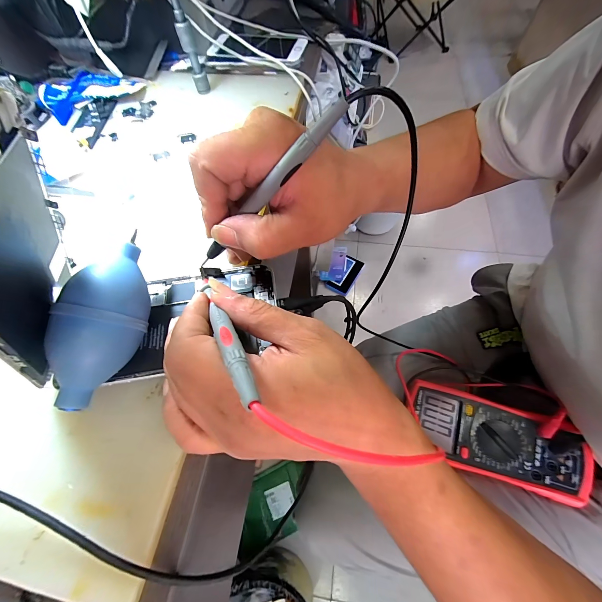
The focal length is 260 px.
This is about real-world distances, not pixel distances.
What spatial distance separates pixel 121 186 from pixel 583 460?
21.90 inches

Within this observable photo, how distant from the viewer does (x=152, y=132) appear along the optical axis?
0.310 metres

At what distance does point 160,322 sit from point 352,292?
92.5cm

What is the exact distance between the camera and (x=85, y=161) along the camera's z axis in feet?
0.939

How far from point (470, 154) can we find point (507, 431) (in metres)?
0.312

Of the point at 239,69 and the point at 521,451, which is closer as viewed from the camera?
the point at 521,451

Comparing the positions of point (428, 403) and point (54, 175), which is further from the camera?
point (428, 403)

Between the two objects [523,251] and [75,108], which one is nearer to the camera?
[75,108]

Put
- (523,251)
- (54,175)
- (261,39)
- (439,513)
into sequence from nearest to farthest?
(439,513) → (54,175) → (261,39) → (523,251)

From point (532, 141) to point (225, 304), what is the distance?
1.005 feet

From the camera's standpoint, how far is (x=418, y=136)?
0.273 meters

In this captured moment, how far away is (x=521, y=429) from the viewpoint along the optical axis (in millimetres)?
298

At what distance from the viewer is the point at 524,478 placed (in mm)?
286

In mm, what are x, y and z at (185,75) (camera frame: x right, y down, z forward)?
(-159, -309, 363)

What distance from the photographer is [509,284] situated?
39.9 cm

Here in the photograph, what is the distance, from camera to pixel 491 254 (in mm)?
1127

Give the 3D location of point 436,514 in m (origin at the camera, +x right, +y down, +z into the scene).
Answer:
(0.072, 0.114, 0.141)

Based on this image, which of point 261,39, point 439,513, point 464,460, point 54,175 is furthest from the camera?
point 261,39

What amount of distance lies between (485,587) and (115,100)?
1.803ft

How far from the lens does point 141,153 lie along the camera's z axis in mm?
294

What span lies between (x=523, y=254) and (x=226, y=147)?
1.368m

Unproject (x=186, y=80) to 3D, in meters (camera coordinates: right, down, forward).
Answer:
(-0.154, -0.298, 0.358)

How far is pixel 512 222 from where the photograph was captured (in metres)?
1.075
